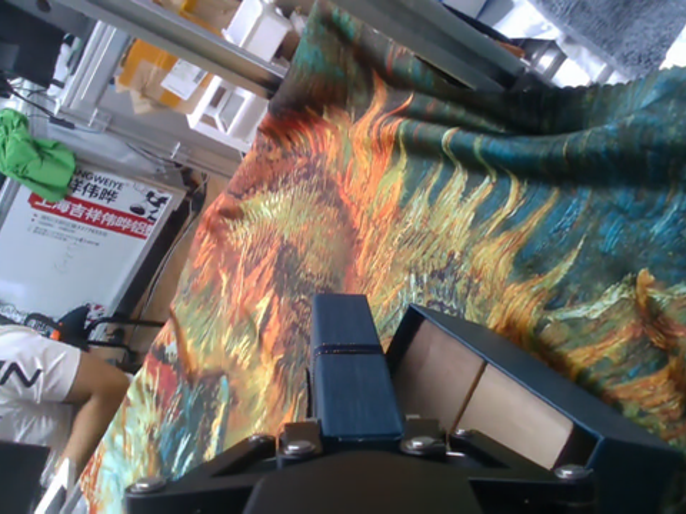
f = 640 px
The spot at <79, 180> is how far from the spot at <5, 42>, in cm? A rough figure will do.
102 centimetres.
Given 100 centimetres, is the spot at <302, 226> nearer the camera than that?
Yep.
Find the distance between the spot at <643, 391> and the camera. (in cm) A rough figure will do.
33 centimetres.
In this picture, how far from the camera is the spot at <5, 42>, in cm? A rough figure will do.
196 centimetres.
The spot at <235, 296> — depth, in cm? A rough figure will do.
73 centimetres.
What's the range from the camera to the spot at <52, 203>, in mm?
2931 millimetres.
